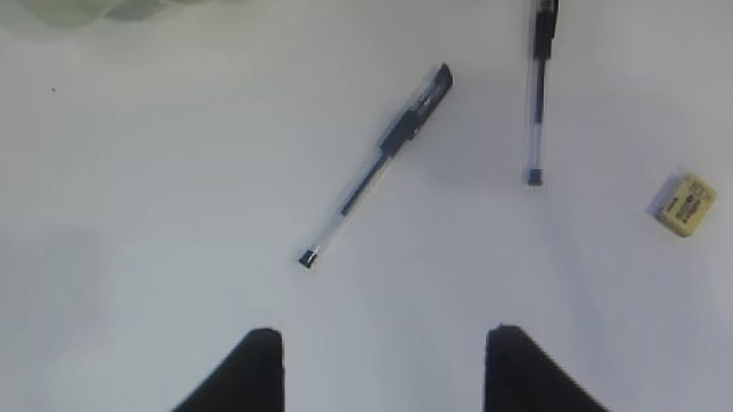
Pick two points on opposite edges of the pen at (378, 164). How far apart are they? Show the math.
Actual size ≈ 15.1 cm
Edge pixels: (304, 266), (449, 68)
Apparent size = √((449 - 304)² + (266 - 68)²) = 245 px
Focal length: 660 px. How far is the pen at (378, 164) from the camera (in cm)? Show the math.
Depth = focal length · actual size / apparent size = 660 · 15.1 / 245 = 40.7 cm
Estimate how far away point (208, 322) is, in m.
0.37
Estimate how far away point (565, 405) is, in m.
0.09
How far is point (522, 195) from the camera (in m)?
0.40
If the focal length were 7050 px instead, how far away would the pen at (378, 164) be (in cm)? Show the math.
Depth = focal length · actual size / apparent size = 7050 · 15.1 / 245 = 434.5 cm
